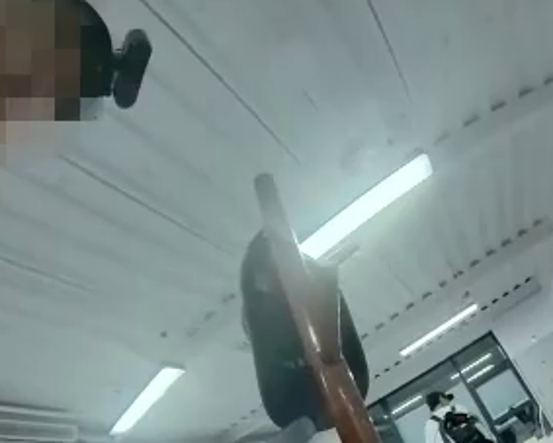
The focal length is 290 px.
Prompt: Of point (405, 334) and point (296, 317), which lies nearer to the camera?
Response: The nearer one is point (296, 317).

Prompt: Of point (255, 295) and point (217, 383), which lies nearer to the camera?
Response: The nearer one is point (255, 295).

Prompt: Of point (165, 430) and point (323, 315), which lies nearer to the camera?
Response: The nearer one is point (323, 315).

Prompt: How far away from the viewer does point (366, 324) sit, in m?
Response: Roughly 3.26 meters.

